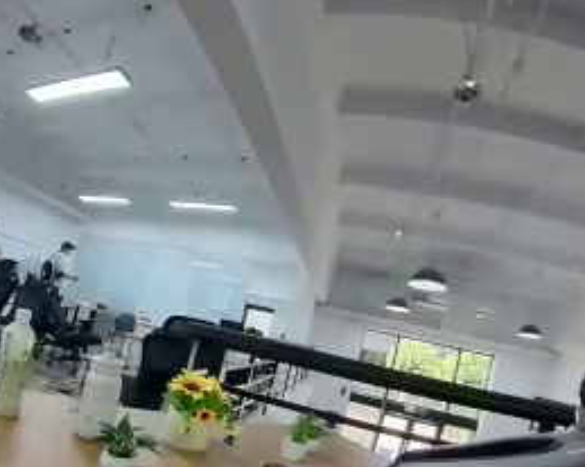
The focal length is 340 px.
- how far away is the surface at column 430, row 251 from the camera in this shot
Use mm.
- 6094 mm
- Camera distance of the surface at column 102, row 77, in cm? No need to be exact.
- 256 cm
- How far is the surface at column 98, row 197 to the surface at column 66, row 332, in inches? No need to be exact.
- 123 in
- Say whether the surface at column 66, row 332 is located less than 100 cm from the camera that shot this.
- No
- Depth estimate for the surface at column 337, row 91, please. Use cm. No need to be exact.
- 372 cm
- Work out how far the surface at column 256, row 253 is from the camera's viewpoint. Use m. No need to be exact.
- 5.72 m
